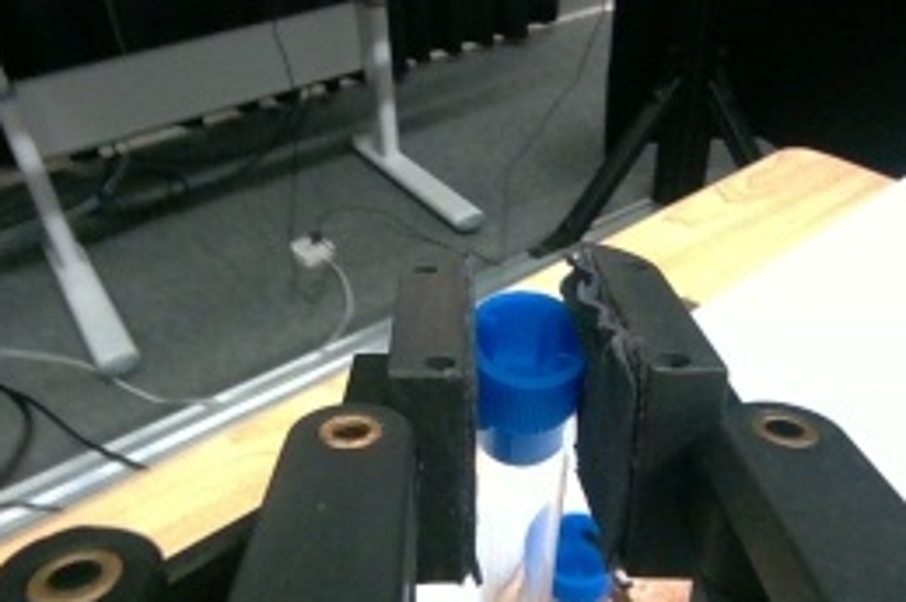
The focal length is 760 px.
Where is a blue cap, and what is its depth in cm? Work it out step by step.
Location: (529, 362)
Edges: (529, 295), (529, 463)
Size in the image = 463 - 295 = 168 px
Actual size ~ 2.0 cm
Distance from the camera = focal length * actual size / size in the image = 760 * 2.0 / 168 = 9.0 cm
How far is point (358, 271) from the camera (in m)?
1.51
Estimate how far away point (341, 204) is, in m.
1.72
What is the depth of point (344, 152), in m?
1.92
